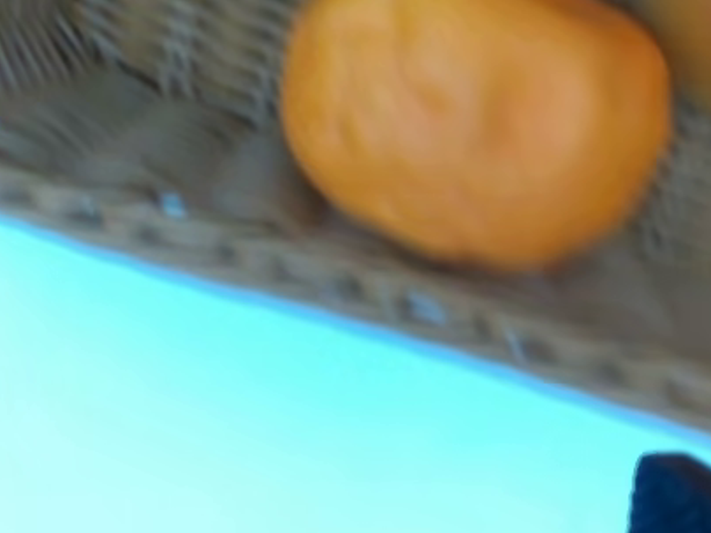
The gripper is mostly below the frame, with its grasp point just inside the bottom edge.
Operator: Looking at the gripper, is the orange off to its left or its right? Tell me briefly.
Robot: Right.
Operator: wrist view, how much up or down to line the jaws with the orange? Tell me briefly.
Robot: A correction of 2.4 cm up.
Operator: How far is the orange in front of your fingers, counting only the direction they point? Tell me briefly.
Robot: Approx. 9.0 cm.
